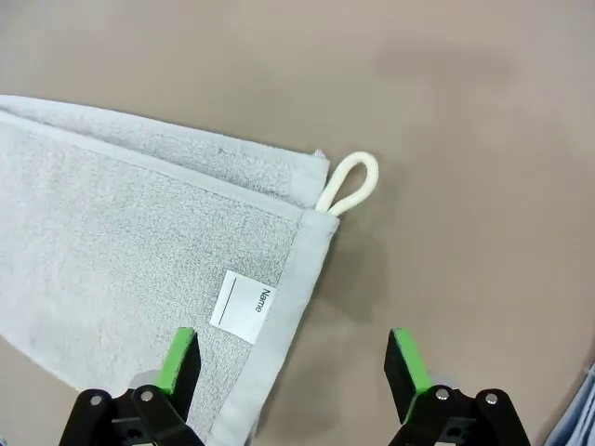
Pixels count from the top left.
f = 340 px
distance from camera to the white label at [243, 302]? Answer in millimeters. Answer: Along the camera's viewing axis, the white label at [243, 302] is 170 mm out.
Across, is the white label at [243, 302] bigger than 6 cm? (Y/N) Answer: N
